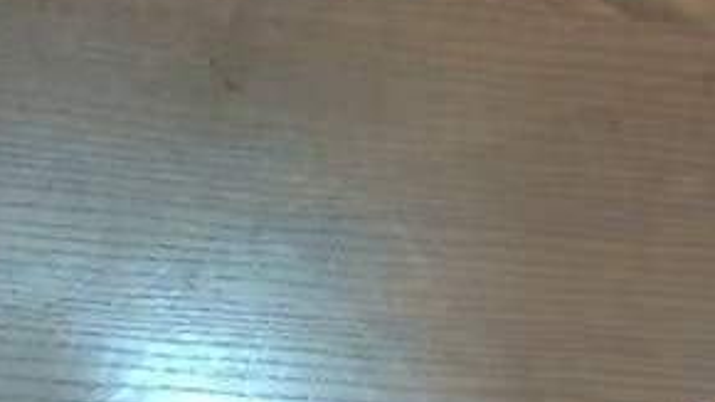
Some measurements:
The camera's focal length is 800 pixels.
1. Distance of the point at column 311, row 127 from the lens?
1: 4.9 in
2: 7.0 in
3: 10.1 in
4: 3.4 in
3: 10.1 in
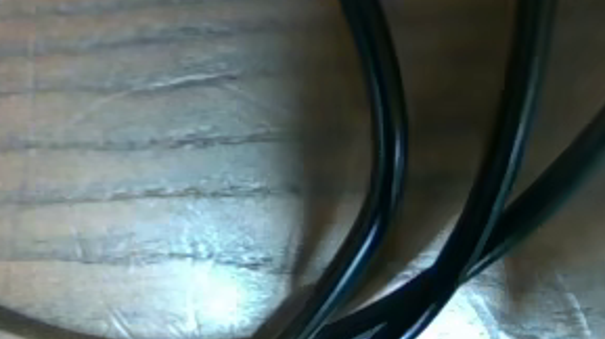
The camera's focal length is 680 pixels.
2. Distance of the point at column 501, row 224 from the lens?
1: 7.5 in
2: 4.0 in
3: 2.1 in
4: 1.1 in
2: 4.0 in
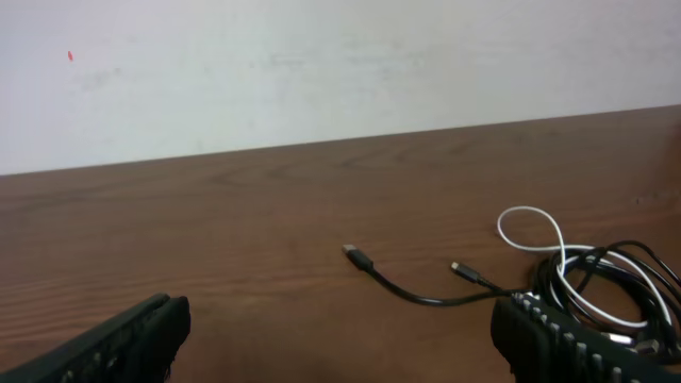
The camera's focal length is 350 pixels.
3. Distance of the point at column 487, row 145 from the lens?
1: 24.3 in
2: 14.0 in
1: 24.3 in
